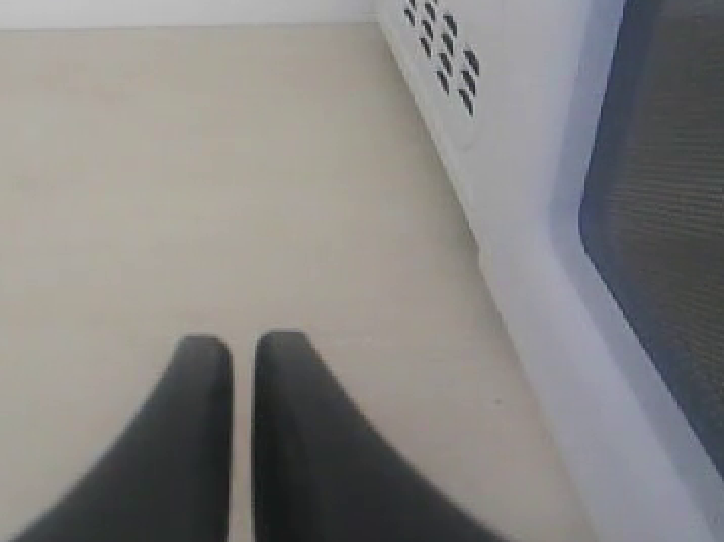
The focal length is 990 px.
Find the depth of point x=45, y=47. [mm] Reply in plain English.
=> That's 621 mm.
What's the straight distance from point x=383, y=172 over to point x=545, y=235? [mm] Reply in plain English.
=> I'd say 153 mm.
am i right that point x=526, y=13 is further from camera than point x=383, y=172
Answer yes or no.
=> No.
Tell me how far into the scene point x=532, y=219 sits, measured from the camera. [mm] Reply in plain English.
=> 389 mm from the camera.
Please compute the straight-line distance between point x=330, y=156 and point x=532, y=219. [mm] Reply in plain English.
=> They're about 172 mm apart.
